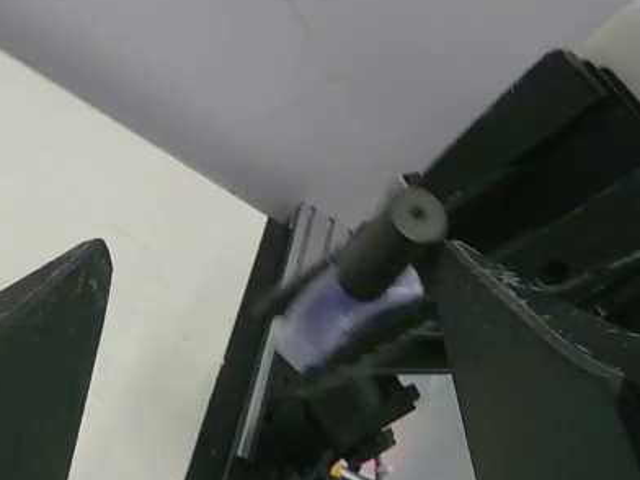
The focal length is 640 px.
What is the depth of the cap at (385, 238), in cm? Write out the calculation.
Real span: about 1.4 cm
Edges: (370, 221), (409, 265)
Span in pixels = sqrt((409 - 370)^2 + (265 - 221)^2) = 59 px
Distance = focal length * real span / span in pixels = 640 * 1.4 / 59 = 15.2 cm
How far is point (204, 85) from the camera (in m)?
0.74
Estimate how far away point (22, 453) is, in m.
0.10
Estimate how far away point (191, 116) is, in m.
0.76
